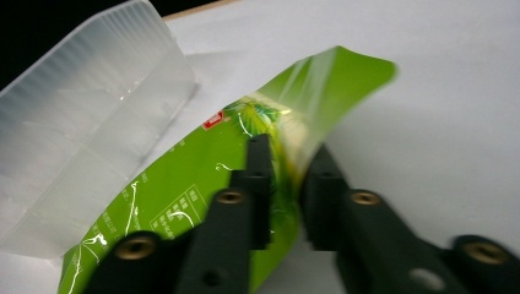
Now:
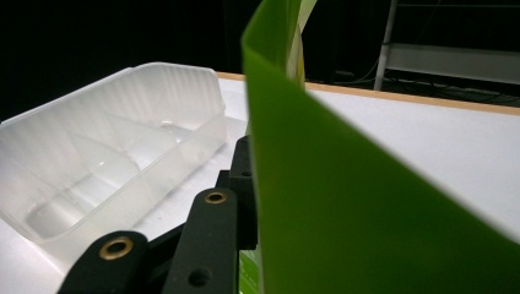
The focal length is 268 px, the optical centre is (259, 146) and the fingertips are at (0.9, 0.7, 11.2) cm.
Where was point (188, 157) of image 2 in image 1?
[147, 113]
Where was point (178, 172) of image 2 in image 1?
[141, 133]
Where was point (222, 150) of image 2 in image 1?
[195, 94]
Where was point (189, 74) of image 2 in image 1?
[125, 14]
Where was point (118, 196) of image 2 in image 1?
[64, 180]
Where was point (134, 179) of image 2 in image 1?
[78, 156]
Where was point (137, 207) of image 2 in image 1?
[103, 183]
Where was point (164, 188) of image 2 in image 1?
[131, 155]
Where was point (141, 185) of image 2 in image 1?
[93, 160]
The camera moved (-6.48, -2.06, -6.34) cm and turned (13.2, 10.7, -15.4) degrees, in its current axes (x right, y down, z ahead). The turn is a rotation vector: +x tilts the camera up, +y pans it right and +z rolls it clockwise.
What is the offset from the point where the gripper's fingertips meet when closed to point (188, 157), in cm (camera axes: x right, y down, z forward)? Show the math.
In image 1: (147, 113)
Lens distortion: small
With the camera's turn undone = (147, 113) rotated by (-13.2, -10.7, 15.4) degrees = (91, 136)
Disparity in x = 91 − 188 = -97 px
Pixels from centre = 91 − 259 = -168 px
Depth = (focal length × move right − pixels from centre × move ahead) ÷ disparity = (268 × (-6.48) − (-168) × (-6.34)) ÷ (-97) = (-1736.64 − 1065.12) ÷ (-97) = -2801.76 ÷ (-97) = 28.9 cm
Right of the camera = (x − centre x) × depth ÷ focal length = (188 − 259) × 28.9 ÷ 268 = -7.7 cm
Down from the camera = (y − centre y) × depth ÷ focal length = (157 − 146) × 28.9 ÷ 268 = 1.2 cm
From the fingertips = (right, down, depth) − fingertips = (-7.7, 1.2, 28.9) − (0.9, 0.7, 11.2) = (-8.6, 0.5, 17.7) cm
Between the fingers? no
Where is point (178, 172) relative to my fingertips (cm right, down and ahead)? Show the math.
In image 1: (141, 133)
Lens distortion: small
With the camera's turn undone = (141, 133) rotated by (-13.2, -10.7, 15.4) degrees = (75, 155)
Disparity in x = 75 − 178 = -103 px
Pixels from centre = 75 − 259 = -184 px
Depth = (focal length × move right − pixels from centre × move ahead) ÷ disparity = (268 × (-6.48) − (-184) × (-6.34)) ÷ (-103) = (-1736.64 − 1166.56) ÷ (-103) = -2903.2 ÷ (-103) = 28.2 cm
Right of the camera = (x − centre x) × depth ÷ focal length = (178 − 259) × 28.2 ÷ 268 = -8.5 cm
Down from the camera = (y − centre y) × depth ÷ focal length = (172 − 146) × 28.2 ÷ 268 = 2.7 cm
From the fingertips = (right, down, depth) − fingertips = (-8.5, 2.7, 28.2) − (0.9, 0.7, 11.2) = (-9.4, 2.0, 17.0) cm
Between the fingers? no
